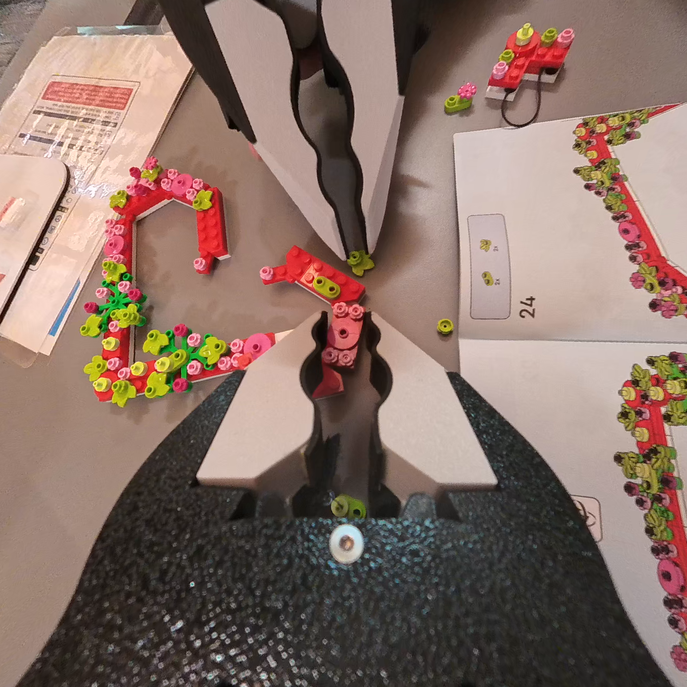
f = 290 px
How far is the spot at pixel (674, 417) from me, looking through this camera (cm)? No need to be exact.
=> Somewhere near 11 centimeters.
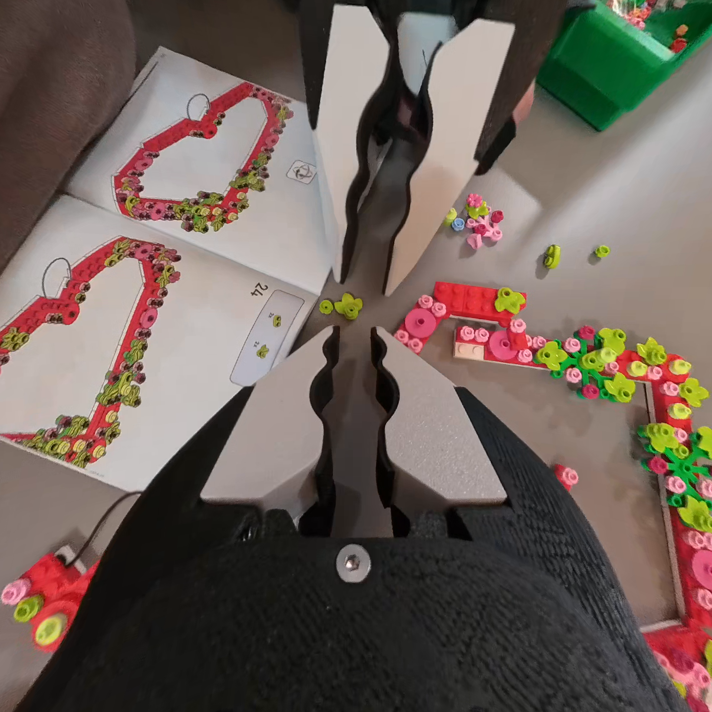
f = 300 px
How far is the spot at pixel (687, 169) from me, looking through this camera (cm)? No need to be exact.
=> Somewhere near 22 centimeters.
